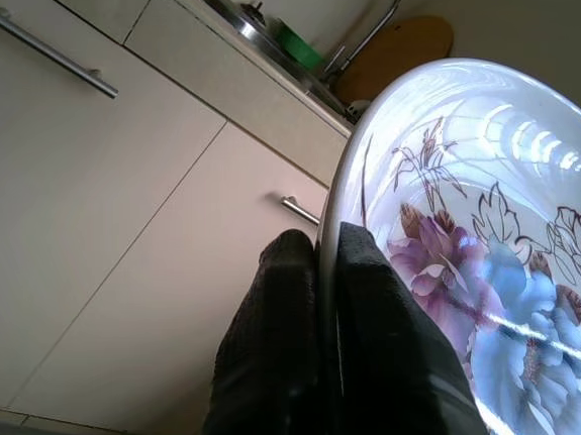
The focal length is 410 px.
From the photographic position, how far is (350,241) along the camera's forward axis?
8.2cm

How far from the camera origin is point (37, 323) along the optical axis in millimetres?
627

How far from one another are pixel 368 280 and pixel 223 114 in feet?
1.490

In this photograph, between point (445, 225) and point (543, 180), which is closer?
point (445, 225)

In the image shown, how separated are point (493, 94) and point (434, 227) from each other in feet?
0.182

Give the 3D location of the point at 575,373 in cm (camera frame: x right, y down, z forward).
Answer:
(10.0, 5.5, 14.6)

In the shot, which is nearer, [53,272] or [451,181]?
[451,181]

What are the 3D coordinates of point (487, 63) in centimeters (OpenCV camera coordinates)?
(6.8, -5.4, 14.2)

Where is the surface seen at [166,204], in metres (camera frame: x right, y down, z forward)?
(-0.169, -0.018, 0.549)

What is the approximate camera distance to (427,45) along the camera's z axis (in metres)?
0.915

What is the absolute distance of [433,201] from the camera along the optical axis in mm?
147

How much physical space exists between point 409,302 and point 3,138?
527 mm

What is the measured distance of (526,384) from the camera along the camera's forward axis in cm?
13.6

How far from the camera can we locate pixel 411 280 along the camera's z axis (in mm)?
127

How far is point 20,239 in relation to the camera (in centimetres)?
53.2

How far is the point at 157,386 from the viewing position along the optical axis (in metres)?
0.795

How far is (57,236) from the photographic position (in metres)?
0.541

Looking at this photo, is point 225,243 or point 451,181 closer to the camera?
point 451,181

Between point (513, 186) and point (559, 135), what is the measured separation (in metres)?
0.028

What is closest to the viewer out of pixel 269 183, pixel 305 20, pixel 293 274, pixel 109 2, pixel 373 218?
pixel 293 274

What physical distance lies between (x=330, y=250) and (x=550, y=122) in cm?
13.6

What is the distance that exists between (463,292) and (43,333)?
2.291ft

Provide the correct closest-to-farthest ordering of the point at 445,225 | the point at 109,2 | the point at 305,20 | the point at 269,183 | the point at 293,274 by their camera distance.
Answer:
the point at 293,274
the point at 445,225
the point at 109,2
the point at 269,183
the point at 305,20
